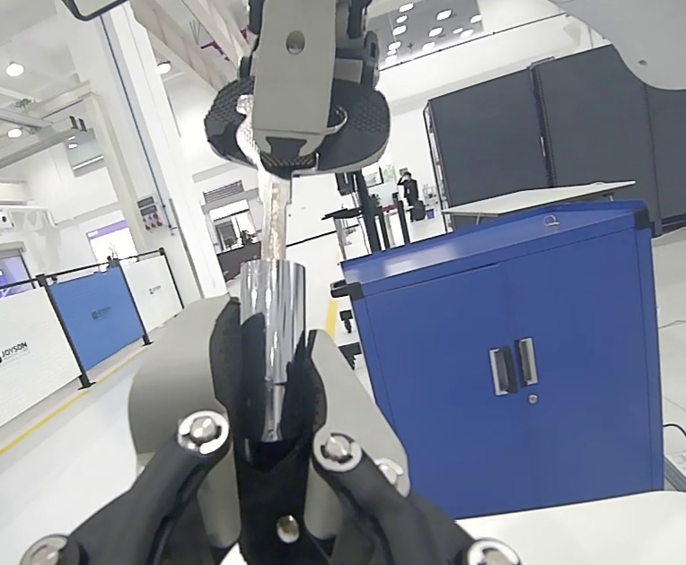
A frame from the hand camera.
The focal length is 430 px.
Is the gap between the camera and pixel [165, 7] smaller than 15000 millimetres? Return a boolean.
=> True
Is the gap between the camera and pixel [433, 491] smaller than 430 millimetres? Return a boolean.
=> False
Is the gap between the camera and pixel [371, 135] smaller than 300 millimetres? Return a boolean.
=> True
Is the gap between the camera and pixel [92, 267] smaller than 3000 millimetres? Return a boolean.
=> False
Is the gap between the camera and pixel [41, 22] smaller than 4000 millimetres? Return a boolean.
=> False
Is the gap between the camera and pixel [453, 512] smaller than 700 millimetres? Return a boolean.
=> False
